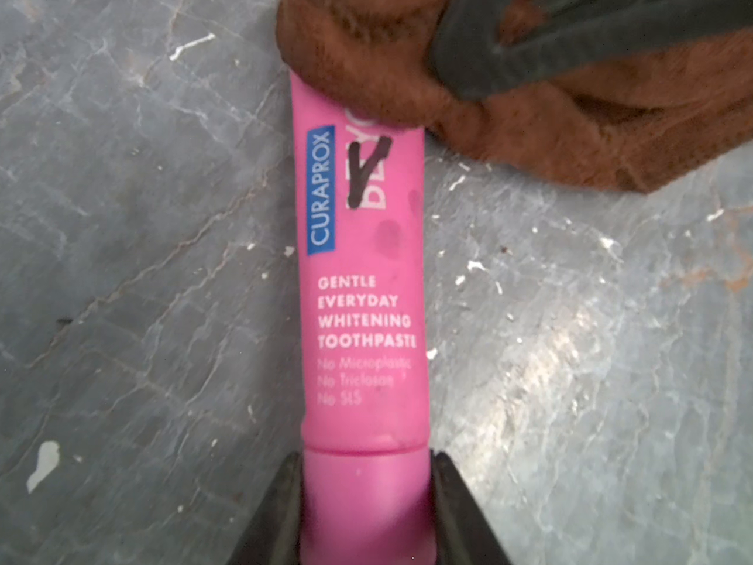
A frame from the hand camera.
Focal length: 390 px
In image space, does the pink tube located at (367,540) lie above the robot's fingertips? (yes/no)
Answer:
no
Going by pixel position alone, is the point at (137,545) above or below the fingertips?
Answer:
below
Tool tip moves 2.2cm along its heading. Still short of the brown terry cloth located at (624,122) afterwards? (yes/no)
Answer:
yes
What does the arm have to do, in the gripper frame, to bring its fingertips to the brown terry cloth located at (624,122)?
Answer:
right 7.5cm / up 6.7cm / forward 5.4cm
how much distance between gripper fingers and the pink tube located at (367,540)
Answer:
about 1.9cm
